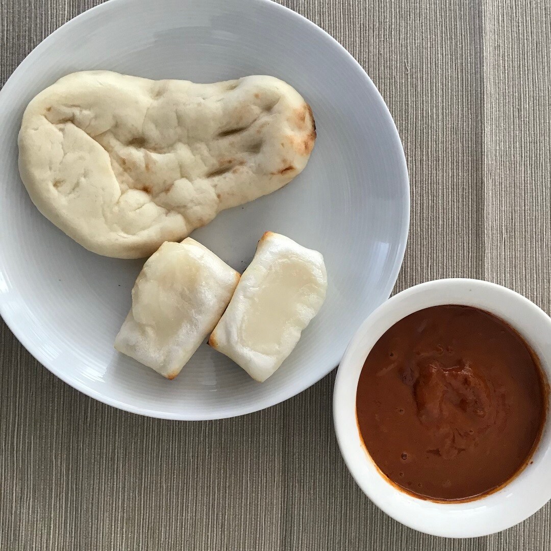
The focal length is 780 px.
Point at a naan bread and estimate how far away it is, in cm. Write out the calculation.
Position in the image: (157, 155)
Edges: (21, 172), (314, 132)
Span in pixels = sqrt((314 - 21)^2 + (172 - 132)^2) = 296 px
Actual span ≈ 16.6 cm
Distance = focal length * actual span / span in pixels = 780 * 16.6 / 296 = 43.7 cm
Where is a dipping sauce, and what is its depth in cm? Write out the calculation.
Position in the image: (450, 403)
Edges: (442, 500), (460, 307)
Span in pixels = sqrt((460 - 442)^2 + (500 - 307)^2) = 194 px
Actual span ≈ 9.9 cm
Distance = focal length * actual span / span in pixels = 780 * 9.9 / 194 = 39.8 cm
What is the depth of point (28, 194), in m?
0.443
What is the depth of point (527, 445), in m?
0.405
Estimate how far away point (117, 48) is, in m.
0.443
